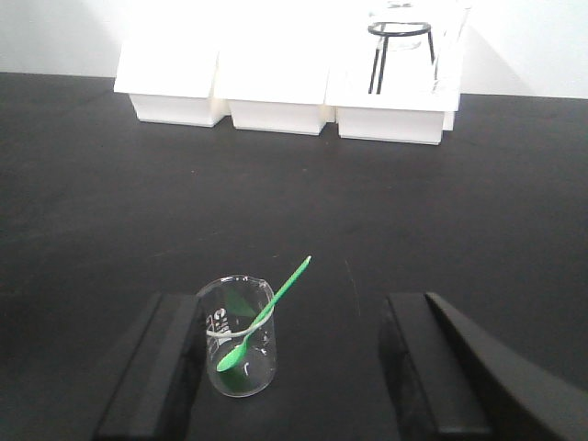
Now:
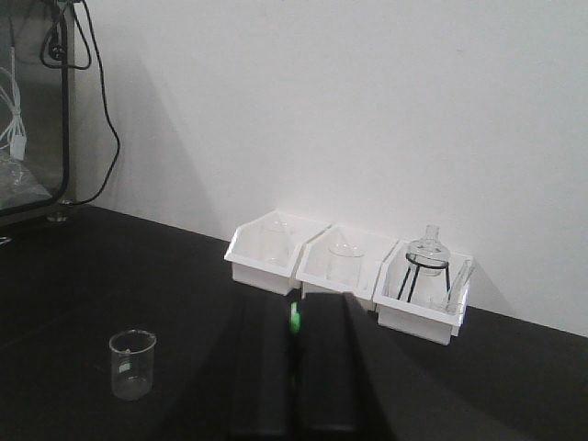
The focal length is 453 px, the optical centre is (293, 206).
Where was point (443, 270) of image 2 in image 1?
[424, 36]
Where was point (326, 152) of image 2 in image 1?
out of view
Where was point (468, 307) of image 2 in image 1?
[461, 91]
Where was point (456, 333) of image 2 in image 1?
[449, 126]
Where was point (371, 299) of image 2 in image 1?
[324, 102]
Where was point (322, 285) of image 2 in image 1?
[255, 98]
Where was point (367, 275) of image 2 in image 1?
[315, 70]
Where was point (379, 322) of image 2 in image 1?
[342, 134]
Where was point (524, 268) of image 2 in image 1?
[541, 19]
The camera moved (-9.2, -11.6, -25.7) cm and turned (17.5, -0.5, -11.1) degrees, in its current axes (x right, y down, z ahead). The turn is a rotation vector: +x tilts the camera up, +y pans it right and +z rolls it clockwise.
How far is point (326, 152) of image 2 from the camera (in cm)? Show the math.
In image 1: out of view, so can't triangulate
Depth by eye ~ 105.5 cm
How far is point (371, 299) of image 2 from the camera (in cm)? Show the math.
In image 1: (324, 102)
Lens distortion: small
Corrected for the turn = (324, 102) rotated by (-17.5, 0.5, 11.1) degrees = (333, 249)
Parallax in y = 249 - 299 = -50 px
Pixels from centre = 249 - 206 = 43 px
Depth = (focal length * move down - pixels from centre * move ahead) / parallax = (453 * (-11.6) - 43 * (-25.7)) / (-50) = (-5254.8 - (-1105.1)) / (-50) = -4149.7 / (-50) = 83.0 cm
